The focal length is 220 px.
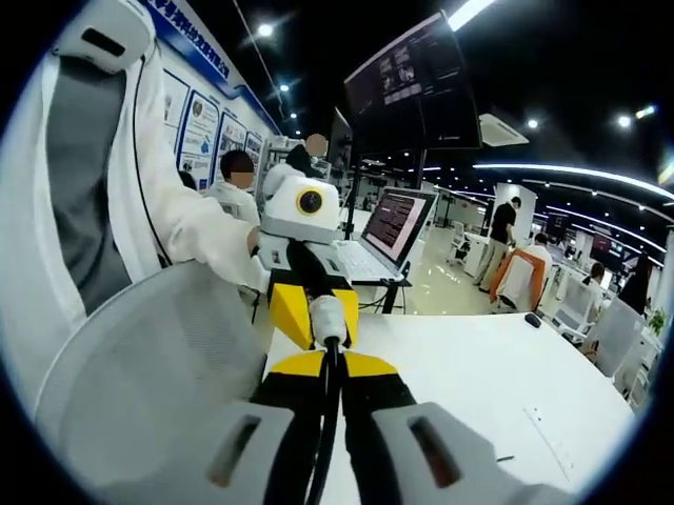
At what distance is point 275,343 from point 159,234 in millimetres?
342

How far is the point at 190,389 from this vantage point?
204 millimetres

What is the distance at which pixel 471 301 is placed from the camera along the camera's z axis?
2.606 meters

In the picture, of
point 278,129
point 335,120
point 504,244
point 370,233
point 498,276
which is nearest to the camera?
point 370,233

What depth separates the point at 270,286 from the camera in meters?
0.167

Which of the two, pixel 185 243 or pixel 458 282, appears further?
pixel 458 282

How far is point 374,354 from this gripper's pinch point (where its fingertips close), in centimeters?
41.2

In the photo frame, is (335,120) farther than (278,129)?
No

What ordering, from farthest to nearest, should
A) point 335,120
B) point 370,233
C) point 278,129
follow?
1. point 278,129
2. point 335,120
3. point 370,233

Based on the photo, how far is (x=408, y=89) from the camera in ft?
1.473

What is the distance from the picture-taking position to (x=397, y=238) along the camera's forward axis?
2.054ft

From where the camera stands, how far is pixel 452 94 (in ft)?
1.113

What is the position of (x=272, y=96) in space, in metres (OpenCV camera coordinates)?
(-1.137, -2.740, 3.039)

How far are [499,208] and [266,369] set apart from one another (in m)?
3.613

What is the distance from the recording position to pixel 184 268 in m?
0.268

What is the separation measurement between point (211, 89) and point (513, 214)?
416.2 centimetres

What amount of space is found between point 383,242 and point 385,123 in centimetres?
38.3

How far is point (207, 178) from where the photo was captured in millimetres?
2060

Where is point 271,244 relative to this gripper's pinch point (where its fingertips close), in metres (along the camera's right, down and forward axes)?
(-0.067, -0.070, 0.079)

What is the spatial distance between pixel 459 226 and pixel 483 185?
1.895m

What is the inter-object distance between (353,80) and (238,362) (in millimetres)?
930

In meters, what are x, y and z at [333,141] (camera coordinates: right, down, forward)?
(-0.026, -0.686, 1.241)

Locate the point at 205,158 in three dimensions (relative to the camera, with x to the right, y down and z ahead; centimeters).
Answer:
(-139.2, -100.6, 189.4)

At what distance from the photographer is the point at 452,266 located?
4097mm

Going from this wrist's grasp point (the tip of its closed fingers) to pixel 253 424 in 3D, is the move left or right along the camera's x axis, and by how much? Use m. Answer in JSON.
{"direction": "left", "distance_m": 0.030}

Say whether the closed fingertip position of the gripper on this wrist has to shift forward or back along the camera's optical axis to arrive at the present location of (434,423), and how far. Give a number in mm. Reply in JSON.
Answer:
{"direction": "back", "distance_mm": 78}

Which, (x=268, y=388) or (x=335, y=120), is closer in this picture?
(x=268, y=388)
